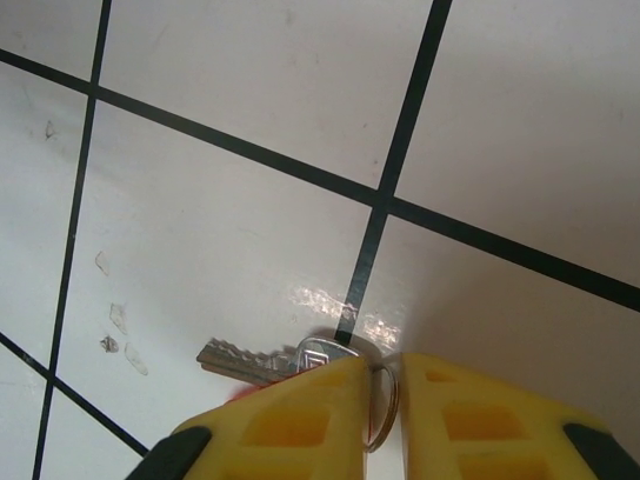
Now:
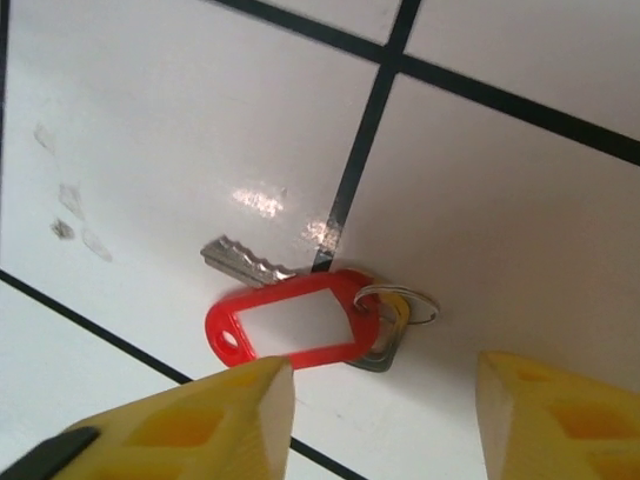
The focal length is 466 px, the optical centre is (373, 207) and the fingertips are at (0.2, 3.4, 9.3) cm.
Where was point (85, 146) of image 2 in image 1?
[132, 270]
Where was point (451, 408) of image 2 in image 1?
out of view
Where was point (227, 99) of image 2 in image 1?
[248, 232]
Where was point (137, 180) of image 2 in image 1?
[171, 300]
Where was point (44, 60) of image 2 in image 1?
[106, 199]
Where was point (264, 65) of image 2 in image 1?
[278, 205]
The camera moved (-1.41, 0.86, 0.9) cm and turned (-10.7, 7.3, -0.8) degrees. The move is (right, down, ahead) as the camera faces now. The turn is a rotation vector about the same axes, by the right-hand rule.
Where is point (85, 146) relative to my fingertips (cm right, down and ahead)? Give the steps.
In image 1: (132, 270)
Lens distortion: small
With the camera's turn undone = (132, 270) rotated by (10.7, -7.3, 0.8) degrees = (53, 180)
Shift in y = 180 - 146 = 34 px
Pixels from centre = 180 - 207 = -27 px
Depth = (focal length * move down - pixels from centre * move ahead) / shift = (466 * 0.86 - (-27) * 0.9) / 34 = (400.76 - (-24.3)) / 34 = 425.06 / 34 = 12.5 cm
Right of the camera = (x - centre x) * depth / focal length = (85 - 373) * 12.5 / 466 = -7.7 cm
Down from the camera = (y - centre y) * depth / focal length = (146 - 207) * 12.5 / 466 = -1.6 cm
From the fingertips = (right, down, depth) - fingertips = (-7.7, -1.6, 12.5) - (0.2, 3.4, 9.3) = (-7.9, -5.0, 3.2) cm
Between the fingers? no
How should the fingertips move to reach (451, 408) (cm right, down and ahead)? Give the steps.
In image 1: out of view, so can't triangulate
Depth: about 10.5 cm
Right of the camera = (x - centre x) * depth / focal length = (451 - 373) * 10.5 / 466 = 1.8 cm
Down from the camera = (y - centre y) * depth / focal length = (408 - 207) * 10.5 / 466 = 4.5 cm
From the fingertips = (right, down, depth) - fingertips = (1.8, 4.5, 10.5) - (0.2, 3.4, 9.3) = (1.6, 1.1, 1.2) cm
Between the fingers? maybe
